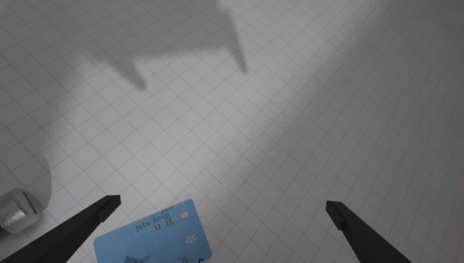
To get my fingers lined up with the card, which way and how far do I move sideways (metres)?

Left 0.062 meters.

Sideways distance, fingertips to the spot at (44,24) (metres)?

Left 0.212 meters.

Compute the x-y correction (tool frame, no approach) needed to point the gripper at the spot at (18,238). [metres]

Left 0.163 meters; down 0.059 meters.

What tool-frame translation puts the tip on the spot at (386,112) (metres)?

Right 0.211 meters; up 0.015 meters; forward 0.215 meters.

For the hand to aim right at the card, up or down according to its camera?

Down.

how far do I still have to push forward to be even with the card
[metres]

About 0.059 meters.

